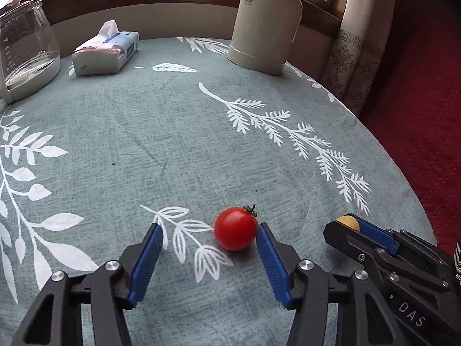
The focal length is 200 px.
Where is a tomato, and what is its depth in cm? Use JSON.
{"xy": [235, 229], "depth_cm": 11.7}
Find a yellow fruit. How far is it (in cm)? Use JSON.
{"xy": [348, 222], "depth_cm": 12.1}
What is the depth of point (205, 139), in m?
0.193
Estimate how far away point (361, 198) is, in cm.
17.5
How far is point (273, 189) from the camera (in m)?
0.169
